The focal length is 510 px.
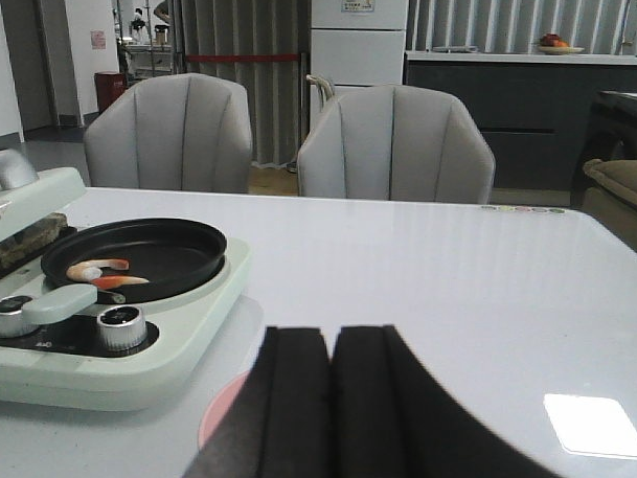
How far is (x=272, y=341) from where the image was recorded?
0.347 feet

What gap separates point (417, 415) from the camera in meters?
0.081

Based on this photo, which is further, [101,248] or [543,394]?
[101,248]

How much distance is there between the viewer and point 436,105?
130.1 centimetres

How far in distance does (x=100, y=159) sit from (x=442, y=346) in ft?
4.038

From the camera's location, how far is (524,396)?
0.429 metres

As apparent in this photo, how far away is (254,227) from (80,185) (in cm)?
29.0

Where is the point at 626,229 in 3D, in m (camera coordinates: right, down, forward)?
(0.829, -0.026, 1.396)

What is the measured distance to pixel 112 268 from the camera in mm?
514

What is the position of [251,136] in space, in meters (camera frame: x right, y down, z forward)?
(-0.182, -0.280, 1.398)

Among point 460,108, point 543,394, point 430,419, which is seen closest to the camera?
point 430,419

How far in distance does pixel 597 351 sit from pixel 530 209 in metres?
0.463

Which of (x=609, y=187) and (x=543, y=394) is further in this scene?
(x=609, y=187)

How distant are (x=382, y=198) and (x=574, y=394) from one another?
95.4cm

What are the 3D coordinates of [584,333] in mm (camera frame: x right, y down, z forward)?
(268, 95, 525)

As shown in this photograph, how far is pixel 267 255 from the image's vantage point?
27.41 inches

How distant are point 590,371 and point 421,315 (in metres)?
0.163

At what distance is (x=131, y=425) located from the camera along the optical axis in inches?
15.32

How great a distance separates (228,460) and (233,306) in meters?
0.496

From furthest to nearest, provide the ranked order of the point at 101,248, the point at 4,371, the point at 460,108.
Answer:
the point at 460,108, the point at 101,248, the point at 4,371

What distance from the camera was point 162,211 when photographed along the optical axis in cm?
86.8

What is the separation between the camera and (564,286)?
0.627m

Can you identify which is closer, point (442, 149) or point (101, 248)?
point (101, 248)
